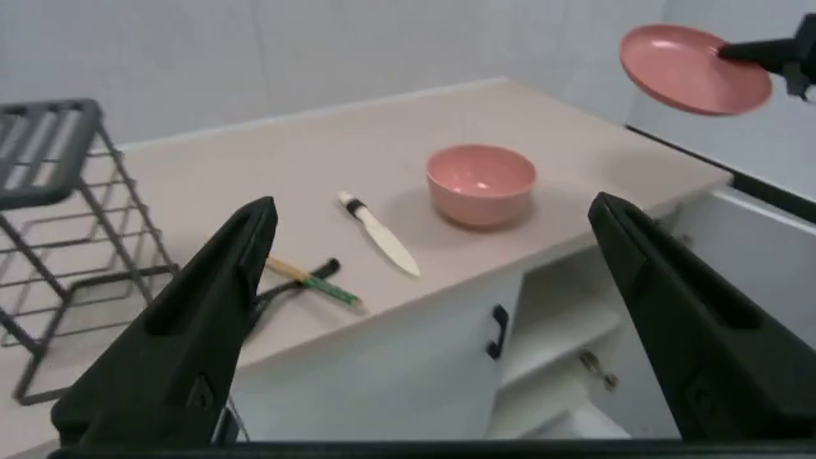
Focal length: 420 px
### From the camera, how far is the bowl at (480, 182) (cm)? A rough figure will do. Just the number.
62

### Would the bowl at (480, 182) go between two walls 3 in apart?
No.

